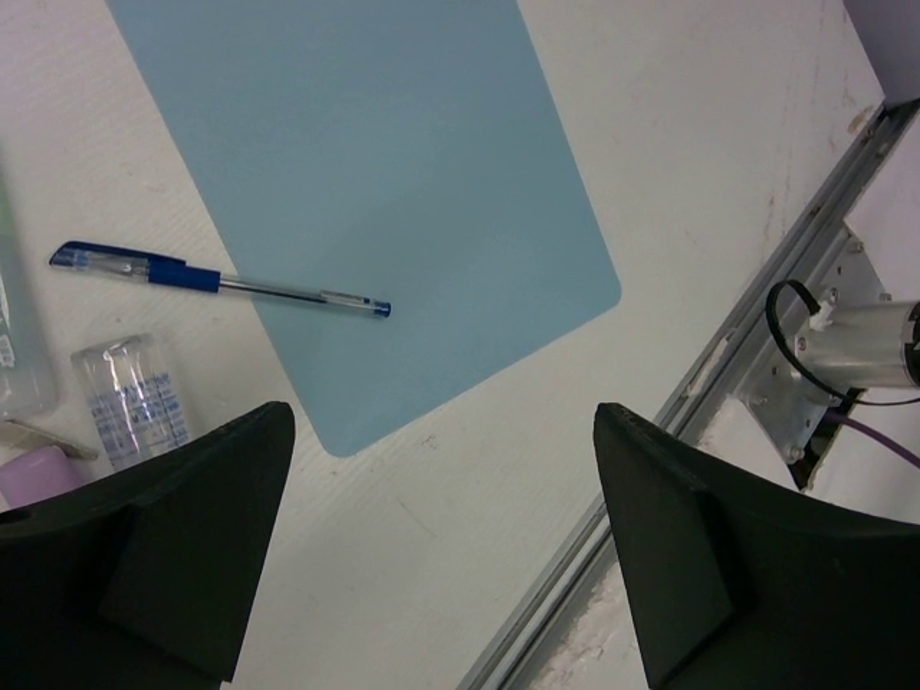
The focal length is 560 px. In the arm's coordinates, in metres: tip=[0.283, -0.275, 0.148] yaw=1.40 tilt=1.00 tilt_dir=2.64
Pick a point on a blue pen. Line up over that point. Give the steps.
Blue pen: at (88, 258)
Where the gripper would land: (318, 394)
Error right in the image ~ -0.100 m
Error up in the image ~ 0.061 m
Image right, in the arm's axes = (cos(yaw), sin(yaw)) = (cos(1.40), sin(1.40)) = (0.170, 0.985)
Image up, in the arm's axes = (-sin(yaw), cos(yaw)) = (-0.985, 0.170)
Move = error right * image right + error up * image up = -0.100 * (0.170, 0.985) + 0.061 * (-0.985, 0.170) = (-0.077, -0.088) m
Target = tip + move = (0.283, -0.275) + (-0.077, -0.088) = (0.206, -0.363) m
Distance to move = sqrt((-0.077)**2 + (-0.088)**2) = 0.117 m
Already lined up (within 0.02 m)? 0.117 >= 0.02, so no
